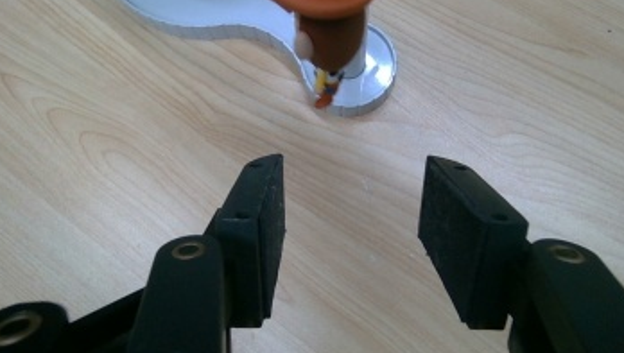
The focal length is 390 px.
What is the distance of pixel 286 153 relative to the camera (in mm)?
243

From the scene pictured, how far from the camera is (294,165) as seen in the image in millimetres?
241

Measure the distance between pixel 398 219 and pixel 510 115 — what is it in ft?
0.313

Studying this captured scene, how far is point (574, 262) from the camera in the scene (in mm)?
65

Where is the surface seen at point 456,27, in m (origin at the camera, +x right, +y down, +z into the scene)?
(0.095, -0.097, 0.251)

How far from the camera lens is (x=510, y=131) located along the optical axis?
0.235 metres

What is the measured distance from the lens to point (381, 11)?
25.7 centimetres

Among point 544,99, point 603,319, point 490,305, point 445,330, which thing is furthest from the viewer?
point 544,99

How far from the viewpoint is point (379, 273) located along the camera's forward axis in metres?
0.225

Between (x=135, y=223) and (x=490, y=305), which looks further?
(x=135, y=223)

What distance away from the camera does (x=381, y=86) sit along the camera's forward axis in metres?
0.232

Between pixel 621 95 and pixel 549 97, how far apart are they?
0.044 m

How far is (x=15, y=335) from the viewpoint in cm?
5.4

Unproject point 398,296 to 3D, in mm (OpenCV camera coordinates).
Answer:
(50, 69, 221)

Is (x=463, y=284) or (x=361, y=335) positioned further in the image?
(x=361, y=335)

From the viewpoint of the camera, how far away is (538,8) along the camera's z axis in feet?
0.819

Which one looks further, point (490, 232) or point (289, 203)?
point (289, 203)

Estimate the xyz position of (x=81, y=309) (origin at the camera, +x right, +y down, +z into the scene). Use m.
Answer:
(-0.137, 0.079, 0.234)

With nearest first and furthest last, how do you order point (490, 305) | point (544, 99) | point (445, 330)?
point (490, 305), point (445, 330), point (544, 99)

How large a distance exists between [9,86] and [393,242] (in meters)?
0.276

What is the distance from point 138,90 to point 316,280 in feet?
0.555

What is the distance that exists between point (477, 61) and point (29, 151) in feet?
0.973

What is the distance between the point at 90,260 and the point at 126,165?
0.061m
